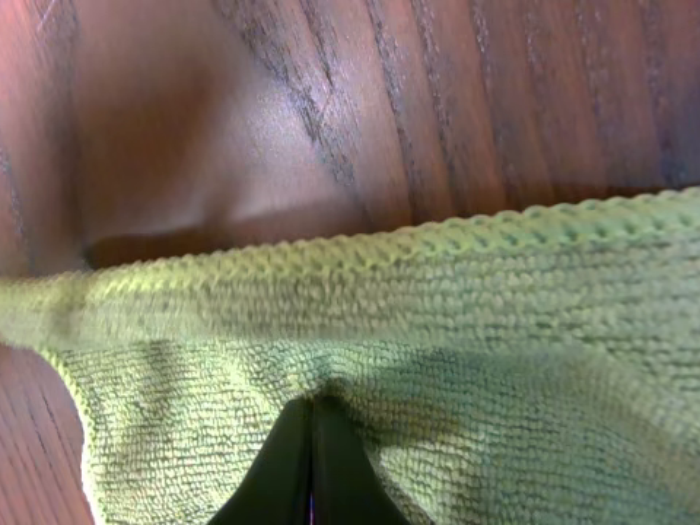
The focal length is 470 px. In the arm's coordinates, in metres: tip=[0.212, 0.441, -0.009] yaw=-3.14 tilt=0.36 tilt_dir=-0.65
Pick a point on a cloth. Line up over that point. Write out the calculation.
Cloth: at (540, 344)
Where the gripper would land: (315, 423)
Offset right in the picture ≈ 0.039 m
Offset up in the picture ≈ 0.026 m
Picture right, in the arm's axes = (cos(yaw), sin(yaw)) = (cos(-3.14), sin(-3.14)) = (-1.000, -0.002)
Picture up, in the arm's axes = (-sin(yaw), cos(yaw)) = (0.002, -1.000)
Move = offset right · picture right + offset up · picture up = 0.039 · (-1.000, -0.002) + 0.026 · (0.002, -1.000) = (-0.039, -0.026) m
Goal = tip + move = (0.212, 0.441) + (-0.039, -0.026) = (0.173, 0.415) m
Distance to move = √((-0.039)² + (-0.026)²) = 0.047 m
Lined up before the move (within 0.02 m)? 0.047 ≥ 0.02, so no
